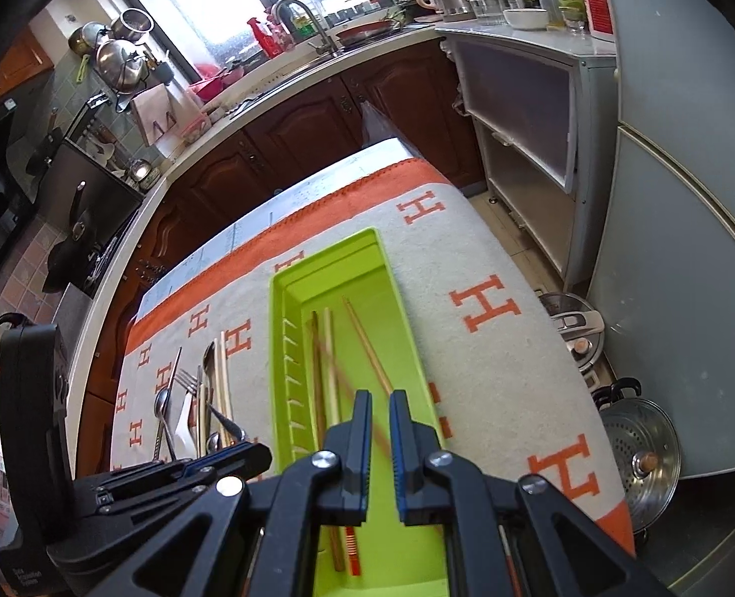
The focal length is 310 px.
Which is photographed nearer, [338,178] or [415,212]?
[415,212]

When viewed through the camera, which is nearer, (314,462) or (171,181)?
(314,462)

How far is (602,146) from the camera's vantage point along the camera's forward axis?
399mm

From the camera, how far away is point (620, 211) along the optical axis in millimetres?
414

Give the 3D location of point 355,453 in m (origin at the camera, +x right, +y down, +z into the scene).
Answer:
(-0.004, 0.044, 0.080)

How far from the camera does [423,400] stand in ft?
0.713

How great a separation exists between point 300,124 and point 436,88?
48.1cm

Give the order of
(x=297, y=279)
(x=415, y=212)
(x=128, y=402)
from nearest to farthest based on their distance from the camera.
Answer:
(x=297, y=279)
(x=415, y=212)
(x=128, y=402)

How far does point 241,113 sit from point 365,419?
1.122 m

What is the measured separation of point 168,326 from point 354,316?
37.4cm

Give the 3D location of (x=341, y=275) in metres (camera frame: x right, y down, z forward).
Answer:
(-0.026, -0.024, 0.312)

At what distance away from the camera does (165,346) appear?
0.426 meters

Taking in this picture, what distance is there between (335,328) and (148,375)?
372 millimetres

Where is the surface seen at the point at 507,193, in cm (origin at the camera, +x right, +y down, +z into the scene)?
(50.3, -39.1, 99.1)

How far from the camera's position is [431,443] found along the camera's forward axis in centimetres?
8.7

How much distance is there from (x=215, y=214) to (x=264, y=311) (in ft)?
3.090

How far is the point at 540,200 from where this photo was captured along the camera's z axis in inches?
29.31

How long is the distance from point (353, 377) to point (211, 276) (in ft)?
1.123

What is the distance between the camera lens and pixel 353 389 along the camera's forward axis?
0.247 metres

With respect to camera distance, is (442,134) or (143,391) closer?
(143,391)

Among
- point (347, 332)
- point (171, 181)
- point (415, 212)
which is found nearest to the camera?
point (347, 332)

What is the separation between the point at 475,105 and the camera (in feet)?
2.662

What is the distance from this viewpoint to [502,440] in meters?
0.178
